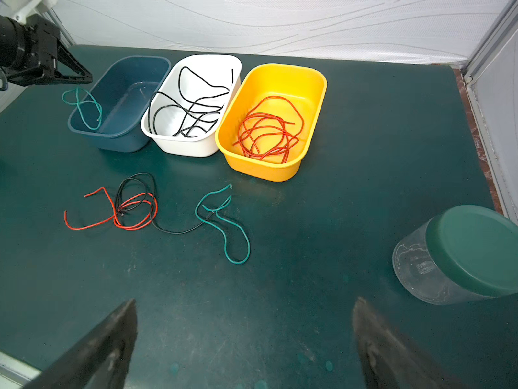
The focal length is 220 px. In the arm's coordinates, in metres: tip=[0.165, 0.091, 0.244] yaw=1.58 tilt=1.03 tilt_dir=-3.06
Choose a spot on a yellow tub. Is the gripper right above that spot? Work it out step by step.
Yellow tub: at (259, 169)
Going straight down, the gripper lands at: (262, 325)
Error right in the image ≈ 0.006 m
Error up in the image ≈ 0.209 m
Image right, in the arm's axes = (cos(yaw), sin(yaw)) = (cos(1.58), sin(1.58)) = (-0.009, 1.000)
Image up, in the arm's axes = (-sin(yaw), cos(yaw)) = (-1.000, -0.009)
Move = error right · image right + error up · image up = 0.006 · (-0.009, 1.000) + 0.209 · (-1.000, -0.009) = (-0.209, 0.004) m
Goal = tip + move = (0.165, 0.091) + (-0.209, 0.004) = (-0.044, 0.095) m
Length of the move = √((-0.209)² + 0.004²) = 0.209 m
Lined up (within 0.02 m)? 0.209 ≥ 0.02, so no
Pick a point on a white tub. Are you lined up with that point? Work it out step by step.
White tub: at (186, 148)
Going straight down, the gripper lands at: (262, 325)
Error right in the image ≈ -0.130 m
Error up in the image ≈ 0.270 m
Image right, in the arm's axes = (cos(yaw), sin(yaw)) = (cos(1.58), sin(1.58)) = (-0.009, 1.000)
Image up, in the arm's axes = (-sin(yaw), cos(yaw)) = (-1.000, -0.009)
Move = error right · image right + error up · image up = -0.130 · (-0.009, 1.000) + 0.270 · (-1.000, -0.009) = (-0.269, -0.132) m
Goal = tip + move = (0.165, 0.091) + (-0.269, -0.132) = (-0.104, -0.041) m
Length of the move = √((-0.269)² + (-0.132)²) = 0.300 m
Lined up (within 0.02 m)? 0.300 ≥ 0.02, so no
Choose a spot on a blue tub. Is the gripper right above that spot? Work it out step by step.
Blue tub: at (121, 136)
Going straight down, the gripper lands at: (262, 325)
Error right in the image ≈ -0.255 m
Error up in the image ≈ 0.292 m
Image right, in the arm's axes = (cos(yaw), sin(yaw)) = (cos(1.58), sin(1.58)) = (-0.009, 1.000)
Image up, in the arm's axes = (-sin(yaw), cos(yaw)) = (-1.000, -0.009)
Move = error right · image right + error up · image up = -0.255 · (-0.009, 1.000) + 0.292 · (-1.000, -0.009) = (-0.290, -0.258) m
Goal = tip + move = (0.165, 0.091) + (-0.290, -0.258) = (-0.125, -0.167) m
Length of the move = √((-0.290)² + (-0.258)²) = 0.388 m
Lined up (within 0.02 m)? 0.388 ≥ 0.02, so no
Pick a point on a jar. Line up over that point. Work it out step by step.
Jar: at (485, 248)
Going straight down, the gripper lands at: (262, 325)
Error right in the image ≈ 0.219 m
Error up in the image ≈ 0.055 m
Image right, in the arm's axes = (cos(yaw), sin(yaw)) = (cos(1.58), sin(1.58)) = (-0.009, 1.000)
Image up, in the arm's axes = (-sin(yaw), cos(yaw)) = (-1.000, -0.009)
Move = error right · image right + error up · image up = 0.219 · (-0.009, 1.000) + 0.055 · (-1.000, -0.009) = (-0.057, 0.219) m
Goal = tip + move = (0.165, 0.091) + (-0.057, 0.219) = (0.108, 0.310) m
Length of the move = √((-0.057)² + 0.219²) = 0.226 m
Lined up before moving (within 0.02 m)? 0.226 ≥ 0.02, so no
